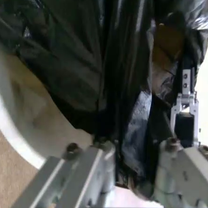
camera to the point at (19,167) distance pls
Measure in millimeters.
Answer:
Approximately 535 mm
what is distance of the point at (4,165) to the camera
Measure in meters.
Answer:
Approximately 0.494 m
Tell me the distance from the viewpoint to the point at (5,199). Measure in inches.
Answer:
Approximately 18.9 in
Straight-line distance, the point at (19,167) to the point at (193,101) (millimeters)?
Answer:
Approximately 555 mm
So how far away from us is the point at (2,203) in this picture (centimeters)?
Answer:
Approximately 47.0 cm
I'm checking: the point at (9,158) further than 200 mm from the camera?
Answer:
Yes
